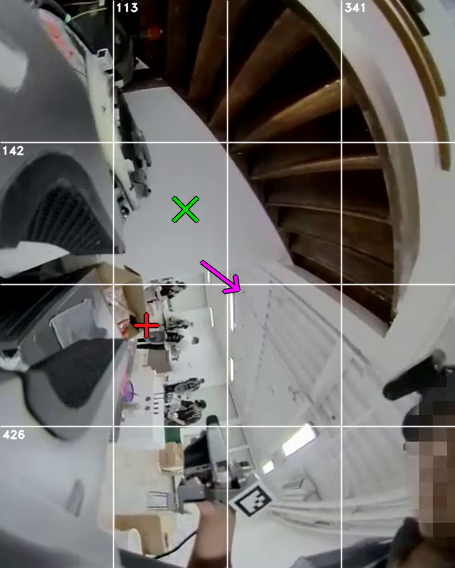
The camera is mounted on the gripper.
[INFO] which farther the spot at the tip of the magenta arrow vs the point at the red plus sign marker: the spot at the tip of the magenta arrow
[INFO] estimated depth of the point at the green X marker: 1.48 m
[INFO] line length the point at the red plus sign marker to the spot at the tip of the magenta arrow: 3.20 m
